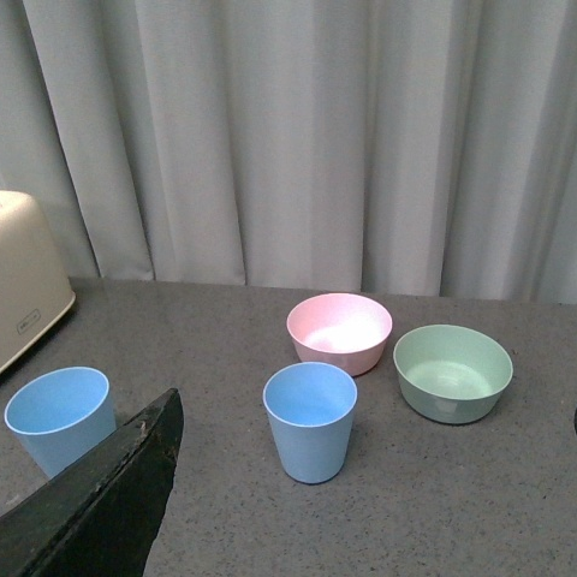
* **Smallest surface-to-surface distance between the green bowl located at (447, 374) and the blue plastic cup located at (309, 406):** 67 mm
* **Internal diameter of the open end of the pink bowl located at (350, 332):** 115 mm
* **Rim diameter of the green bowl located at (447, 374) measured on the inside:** 113 mm
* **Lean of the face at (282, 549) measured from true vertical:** 90°
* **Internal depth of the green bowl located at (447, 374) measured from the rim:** 44 mm
